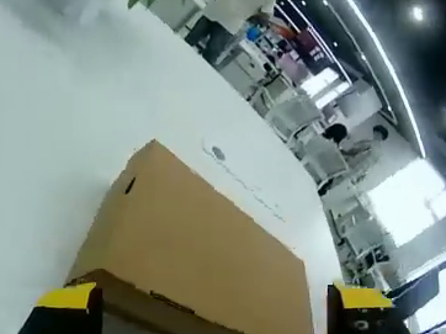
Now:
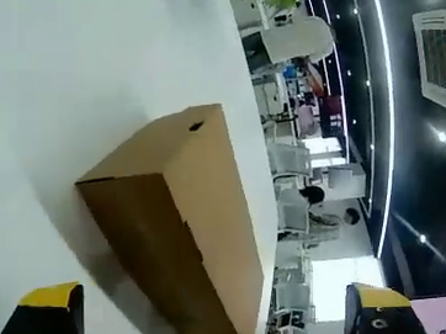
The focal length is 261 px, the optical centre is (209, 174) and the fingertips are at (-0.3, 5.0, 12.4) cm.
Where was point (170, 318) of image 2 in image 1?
out of view
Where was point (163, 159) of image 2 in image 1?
[106, 243]
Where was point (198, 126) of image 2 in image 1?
[131, 185]
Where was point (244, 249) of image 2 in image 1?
[261, 252]
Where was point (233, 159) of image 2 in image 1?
[198, 179]
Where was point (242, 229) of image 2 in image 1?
[248, 235]
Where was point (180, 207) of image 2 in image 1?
[139, 284]
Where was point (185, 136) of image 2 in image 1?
[123, 202]
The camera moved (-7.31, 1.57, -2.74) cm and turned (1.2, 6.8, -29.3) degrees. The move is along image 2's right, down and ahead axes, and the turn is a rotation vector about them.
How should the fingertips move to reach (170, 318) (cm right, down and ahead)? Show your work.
In image 1: out of view, so can't triangulate
Estimated depth: about 27.6 cm
Right of the camera: about -4.7 cm
Down from the camera: about 17.3 cm
From the fingertips = (right, down, depth) - fingertips = (-4.7, 17.3, 27.6) - (-0.3, 5.0, 12.4) = (-4.4, 12.3, 15.2) cm
Between the fingers? no
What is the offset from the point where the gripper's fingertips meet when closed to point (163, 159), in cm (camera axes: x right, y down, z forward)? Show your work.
In image 1: (106, 243)
Lens distortion: too large to triangulate
Estimated depth: about 17.8 cm
Right of the camera = (x - centre x) * depth / focal length = (163 - 209) * 17.8 / 261 = -3.1 cm
Down from the camera = (y - centre y) * depth / focal length = (159 - 174) * 17.8 / 261 = -1.0 cm
From the fingertips = (right, down, depth) - fingertips = (-3.1, -1.0, 17.8) - (-0.3, 5.0, 12.4) = (-2.8, -6.0, 5.4) cm
Between the fingers? no
